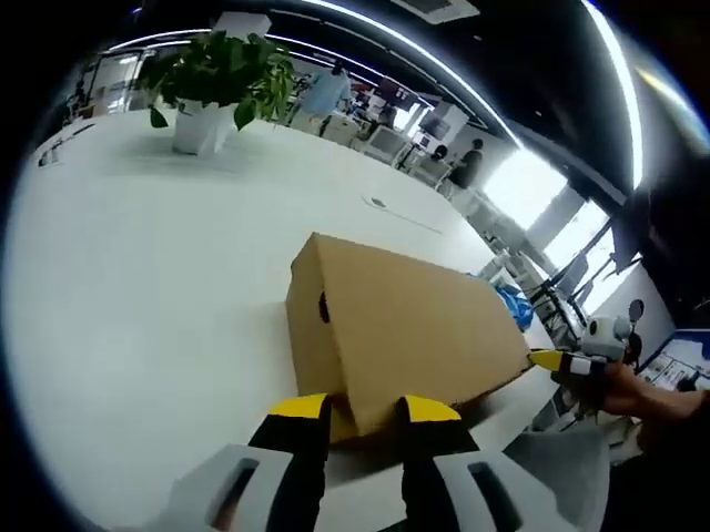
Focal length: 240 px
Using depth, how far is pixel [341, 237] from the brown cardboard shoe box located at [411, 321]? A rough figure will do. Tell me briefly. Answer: My estimate is 26 centimeters.
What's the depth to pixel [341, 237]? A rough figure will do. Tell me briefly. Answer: 38 centimeters, roughly.
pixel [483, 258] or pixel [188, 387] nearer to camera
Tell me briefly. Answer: Pretty sure it's pixel [188, 387].
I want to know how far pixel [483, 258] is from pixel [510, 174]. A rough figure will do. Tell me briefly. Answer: About 460 centimeters apart.
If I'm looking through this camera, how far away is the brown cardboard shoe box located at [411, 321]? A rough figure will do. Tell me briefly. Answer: Estimated at 16 centimeters.
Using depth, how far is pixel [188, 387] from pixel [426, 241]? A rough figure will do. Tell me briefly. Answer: approx 56 centimeters
